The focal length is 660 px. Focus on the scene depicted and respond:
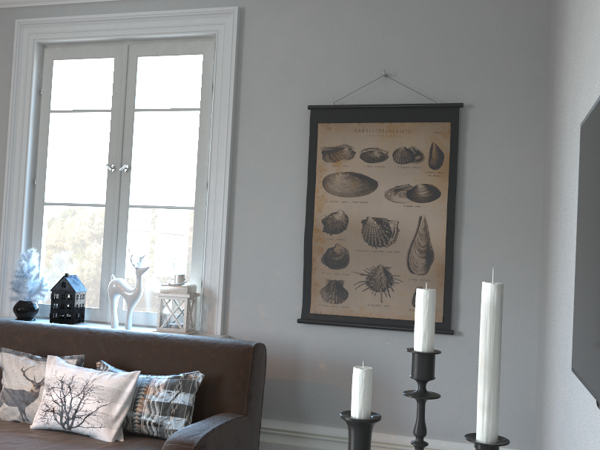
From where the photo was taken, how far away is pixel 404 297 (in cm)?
326

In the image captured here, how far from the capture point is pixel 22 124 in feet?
13.0

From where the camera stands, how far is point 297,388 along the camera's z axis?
3.41 meters

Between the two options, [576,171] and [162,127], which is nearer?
[576,171]

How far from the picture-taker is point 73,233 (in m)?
3.88

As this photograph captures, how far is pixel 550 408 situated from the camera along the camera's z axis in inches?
95.3

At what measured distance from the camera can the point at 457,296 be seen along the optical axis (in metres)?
3.22

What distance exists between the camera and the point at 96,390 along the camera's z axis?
8.84 feet

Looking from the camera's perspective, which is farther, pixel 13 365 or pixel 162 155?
pixel 162 155

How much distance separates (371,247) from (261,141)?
32.9 inches

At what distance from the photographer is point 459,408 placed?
3186mm

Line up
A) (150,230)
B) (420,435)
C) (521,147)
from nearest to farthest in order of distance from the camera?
(420,435) < (521,147) < (150,230)

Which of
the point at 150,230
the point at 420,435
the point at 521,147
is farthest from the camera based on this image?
the point at 150,230

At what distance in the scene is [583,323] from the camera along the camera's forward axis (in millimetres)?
1445

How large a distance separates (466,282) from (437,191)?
467mm

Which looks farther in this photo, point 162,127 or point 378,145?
point 162,127

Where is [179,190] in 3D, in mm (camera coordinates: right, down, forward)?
(-681, -196, 3714)

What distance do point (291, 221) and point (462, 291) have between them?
95cm

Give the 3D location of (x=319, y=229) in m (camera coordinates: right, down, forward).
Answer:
(0.10, 0.02, 3.39)

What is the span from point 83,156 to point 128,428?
1801 millimetres

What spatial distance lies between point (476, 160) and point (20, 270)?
2.54 m

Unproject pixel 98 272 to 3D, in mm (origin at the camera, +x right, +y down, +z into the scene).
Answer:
(-1172, 276, 3823)

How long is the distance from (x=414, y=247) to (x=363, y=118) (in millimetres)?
703
